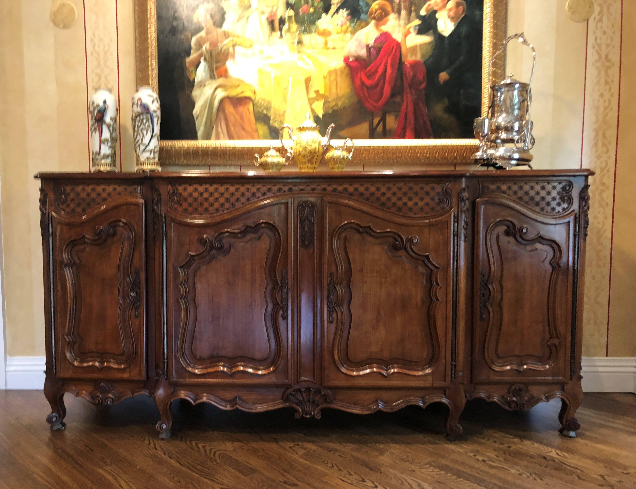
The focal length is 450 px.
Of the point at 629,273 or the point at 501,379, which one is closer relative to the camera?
the point at 501,379

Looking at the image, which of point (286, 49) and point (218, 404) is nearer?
point (218, 404)

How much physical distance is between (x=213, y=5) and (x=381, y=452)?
7.40 feet

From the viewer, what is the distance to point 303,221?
5.83 feet

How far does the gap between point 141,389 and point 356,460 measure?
92 cm

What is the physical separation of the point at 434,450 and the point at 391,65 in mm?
1820

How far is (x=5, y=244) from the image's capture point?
244 centimetres

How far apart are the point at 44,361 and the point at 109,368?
2.93ft

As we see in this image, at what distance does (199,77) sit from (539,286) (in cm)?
191

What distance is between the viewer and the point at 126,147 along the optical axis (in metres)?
2.42

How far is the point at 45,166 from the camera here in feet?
7.93

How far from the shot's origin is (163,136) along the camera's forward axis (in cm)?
238

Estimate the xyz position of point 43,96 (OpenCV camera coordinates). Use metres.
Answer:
(-1.46, -0.79, 2.39)

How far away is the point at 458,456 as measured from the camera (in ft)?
5.73

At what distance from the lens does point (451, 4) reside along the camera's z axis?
2.28 meters

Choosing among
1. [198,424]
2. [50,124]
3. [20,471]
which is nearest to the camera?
[20,471]

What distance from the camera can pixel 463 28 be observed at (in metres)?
2.29

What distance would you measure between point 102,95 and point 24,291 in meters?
1.17

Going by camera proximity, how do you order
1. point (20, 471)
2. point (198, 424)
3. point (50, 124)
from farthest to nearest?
1. point (50, 124)
2. point (198, 424)
3. point (20, 471)

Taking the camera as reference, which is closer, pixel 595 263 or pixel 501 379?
pixel 501 379

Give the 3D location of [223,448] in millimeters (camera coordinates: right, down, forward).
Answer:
(-378, 819, 1804)

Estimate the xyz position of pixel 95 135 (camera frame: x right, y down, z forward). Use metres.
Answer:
(-1.08, -0.53, 2.19)

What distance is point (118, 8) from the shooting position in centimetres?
236
